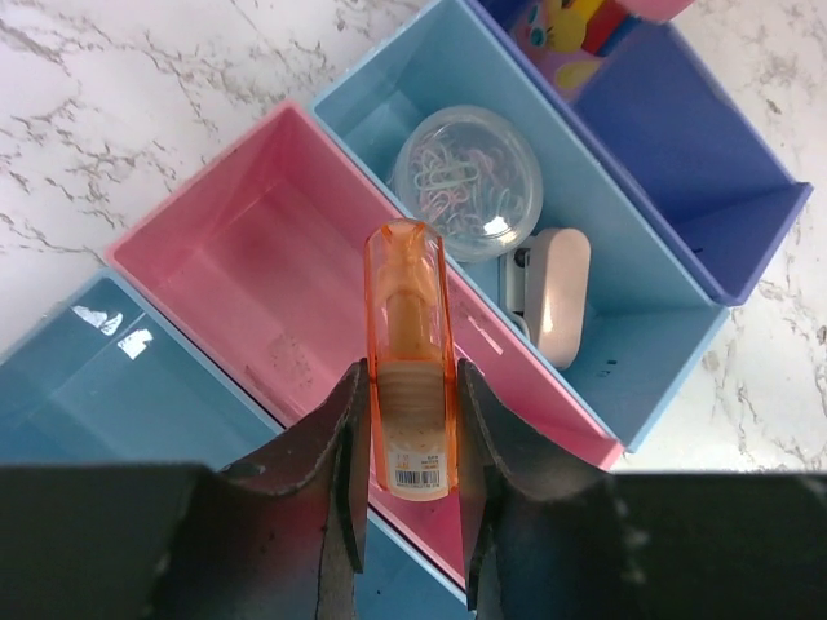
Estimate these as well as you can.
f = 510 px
1. To center the gripper on the pink bin @ column 248, row 258, go left or right?
Left.
2. Measured only along the gripper's pointing direction, how far away from the fingertips is the periwinkle bin @ column 673, row 141? In mm, please. A rough figure will do.
143 millimeters.
3. What lateral offset separates the periwinkle bin @ column 673, row 141 from the gripper's fingertips? In mm, please. A rough figure will do.
Right: 128 millimeters.
